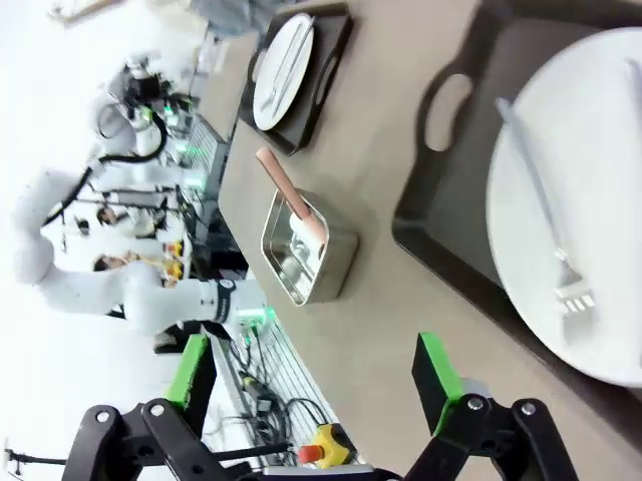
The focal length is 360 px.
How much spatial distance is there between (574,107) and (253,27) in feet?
5.108

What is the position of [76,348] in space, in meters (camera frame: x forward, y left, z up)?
(2.184, 1.818, -0.755)

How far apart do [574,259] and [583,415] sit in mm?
123

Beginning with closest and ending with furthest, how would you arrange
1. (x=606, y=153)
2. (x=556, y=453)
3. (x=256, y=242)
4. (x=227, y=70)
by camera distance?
(x=556, y=453), (x=606, y=153), (x=256, y=242), (x=227, y=70)

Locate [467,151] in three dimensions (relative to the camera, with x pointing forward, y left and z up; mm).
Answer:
(323, -140, 91)

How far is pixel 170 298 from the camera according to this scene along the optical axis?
0.857 meters

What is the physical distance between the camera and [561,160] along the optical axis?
0.234 meters

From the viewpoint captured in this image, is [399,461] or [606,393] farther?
[399,461]

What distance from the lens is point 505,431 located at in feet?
0.275

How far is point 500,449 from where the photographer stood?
0.280 feet

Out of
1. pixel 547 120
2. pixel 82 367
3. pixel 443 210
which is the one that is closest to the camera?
pixel 547 120

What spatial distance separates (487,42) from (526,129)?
115mm

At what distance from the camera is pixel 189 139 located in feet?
8.449

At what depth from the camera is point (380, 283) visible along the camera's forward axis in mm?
426

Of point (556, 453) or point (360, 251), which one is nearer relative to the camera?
point (556, 453)

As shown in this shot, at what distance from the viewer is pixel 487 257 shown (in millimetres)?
301

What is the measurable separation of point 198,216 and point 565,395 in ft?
6.493

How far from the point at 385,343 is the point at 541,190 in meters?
0.244

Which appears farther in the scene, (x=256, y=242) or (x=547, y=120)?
(x=256, y=242)

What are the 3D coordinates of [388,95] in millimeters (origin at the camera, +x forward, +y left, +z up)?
(441, -86, 196)

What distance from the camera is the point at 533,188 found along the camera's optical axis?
9.79 inches

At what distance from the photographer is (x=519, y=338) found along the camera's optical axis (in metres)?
0.251

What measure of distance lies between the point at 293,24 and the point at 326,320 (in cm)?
61.4
